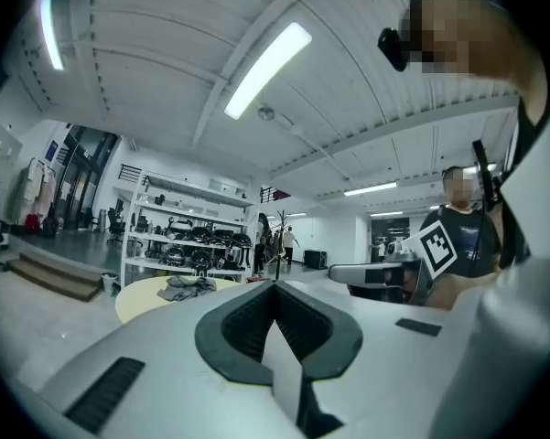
depth order the spot at pixel (x=189, y=184) vs the spot at pixel (x=209, y=175) - farther	the spot at pixel (x=209, y=175)
depth order the spot at pixel (x=202, y=183) vs the spot at pixel (x=283, y=140) - farther	the spot at pixel (x=202, y=183)
depth order the spot at pixel (x=296, y=141) vs the spot at pixel (x=266, y=162) - farther	the spot at pixel (x=266, y=162)
the spot at pixel (x=320, y=171) depth from viewpoint	3.03 m
